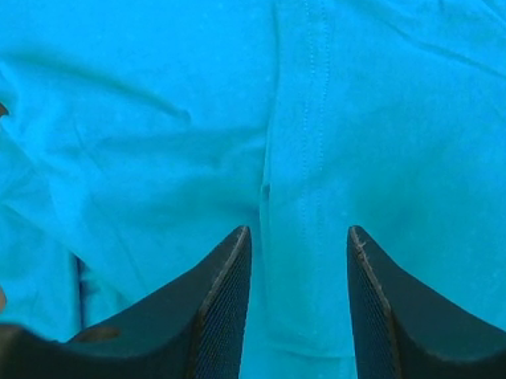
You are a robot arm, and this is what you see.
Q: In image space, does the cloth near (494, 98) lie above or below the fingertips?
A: The cloth near (494, 98) appears above the fingertips in the image.
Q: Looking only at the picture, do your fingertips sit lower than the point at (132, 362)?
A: No.
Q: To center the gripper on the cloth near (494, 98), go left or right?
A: Hmm, right.
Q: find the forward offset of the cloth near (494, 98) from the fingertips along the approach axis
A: About 73 millimetres.
